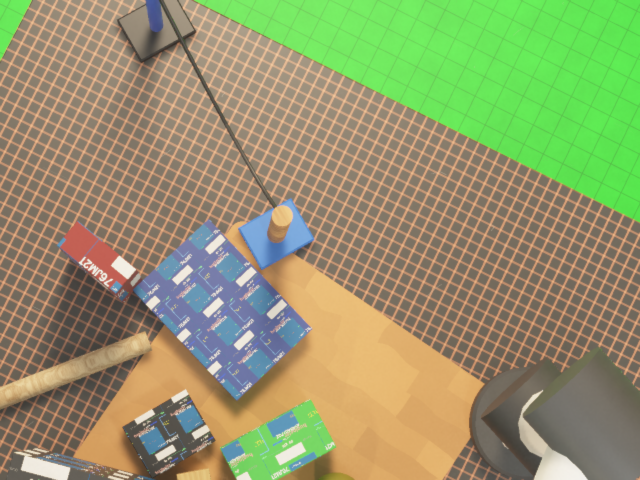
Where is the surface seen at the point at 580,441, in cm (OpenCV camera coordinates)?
(25.1, 19.4, 187.0)

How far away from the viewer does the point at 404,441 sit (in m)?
2.364

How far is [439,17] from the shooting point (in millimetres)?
3067

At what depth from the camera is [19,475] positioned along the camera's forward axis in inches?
80.49

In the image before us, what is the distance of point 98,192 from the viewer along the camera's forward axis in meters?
2.374

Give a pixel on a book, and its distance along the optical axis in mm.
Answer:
[222, 309], 2336 mm

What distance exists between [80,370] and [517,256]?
1.810 ft

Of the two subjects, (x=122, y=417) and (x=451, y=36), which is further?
(x=451, y=36)

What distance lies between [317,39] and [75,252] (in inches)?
38.17

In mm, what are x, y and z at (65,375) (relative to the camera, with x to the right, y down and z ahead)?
(-305, 162, 2325)

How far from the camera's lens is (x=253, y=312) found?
7.670 ft

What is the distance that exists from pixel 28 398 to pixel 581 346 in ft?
2.219

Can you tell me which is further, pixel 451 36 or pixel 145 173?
pixel 451 36

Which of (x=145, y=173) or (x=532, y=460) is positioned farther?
(x=145, y=173)

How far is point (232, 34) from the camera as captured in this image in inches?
94.49

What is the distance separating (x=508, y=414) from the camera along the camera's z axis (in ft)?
7.094

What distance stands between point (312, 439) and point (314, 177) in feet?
1.086

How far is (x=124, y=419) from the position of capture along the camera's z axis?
92.48 inches
